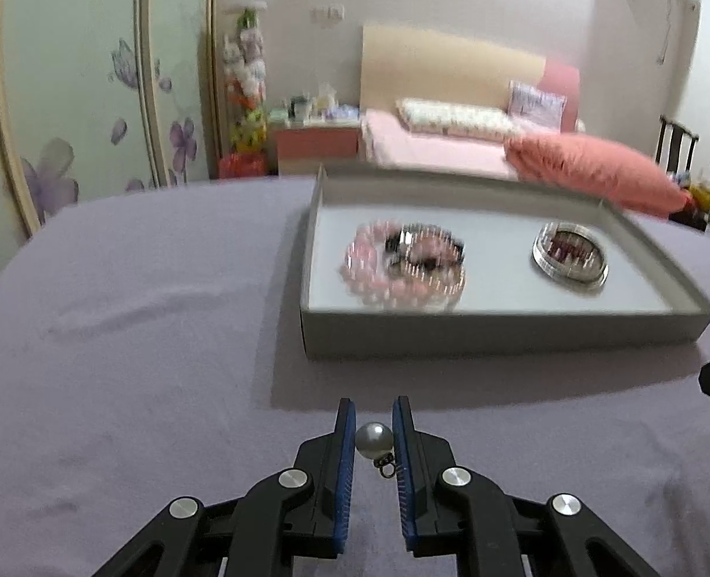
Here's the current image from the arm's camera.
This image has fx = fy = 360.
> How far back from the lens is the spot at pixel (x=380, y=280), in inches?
9 inches
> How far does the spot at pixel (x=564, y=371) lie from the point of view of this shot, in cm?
18 centimeters
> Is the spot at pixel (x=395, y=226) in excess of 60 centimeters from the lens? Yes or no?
no
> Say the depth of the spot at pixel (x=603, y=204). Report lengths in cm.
34 centimeters
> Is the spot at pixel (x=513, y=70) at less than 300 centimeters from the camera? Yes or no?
yes
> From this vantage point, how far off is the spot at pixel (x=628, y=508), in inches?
4 inches
